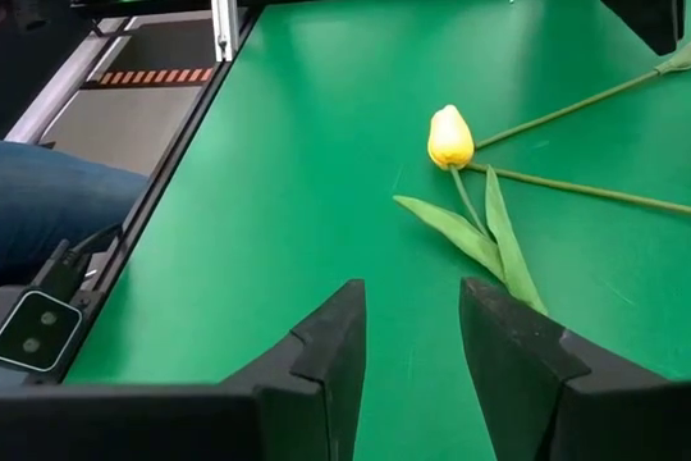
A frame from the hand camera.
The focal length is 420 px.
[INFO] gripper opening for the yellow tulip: 2.8 cm.
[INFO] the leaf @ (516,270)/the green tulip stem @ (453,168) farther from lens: The green tulip stem.
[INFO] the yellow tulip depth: 28.7 cm.
